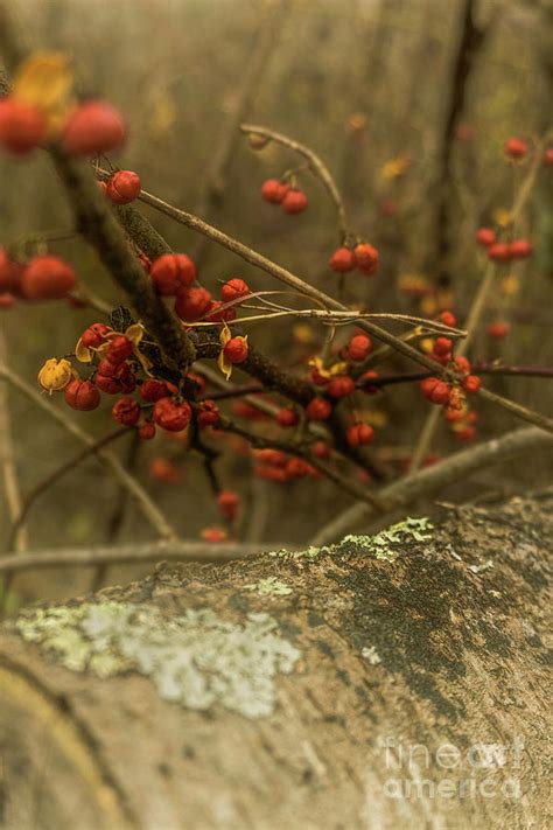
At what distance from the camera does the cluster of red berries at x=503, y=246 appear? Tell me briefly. 13.2 inches from the camera.
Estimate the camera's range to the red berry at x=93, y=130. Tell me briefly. Somewhere near 6.3 inches.
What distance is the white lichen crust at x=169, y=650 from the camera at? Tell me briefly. Its depth is about 7.2 inches.
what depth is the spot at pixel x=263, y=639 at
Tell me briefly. It's about 7.6 inches away.
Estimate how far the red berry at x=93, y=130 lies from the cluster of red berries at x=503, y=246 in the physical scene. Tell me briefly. ~7.8 inches
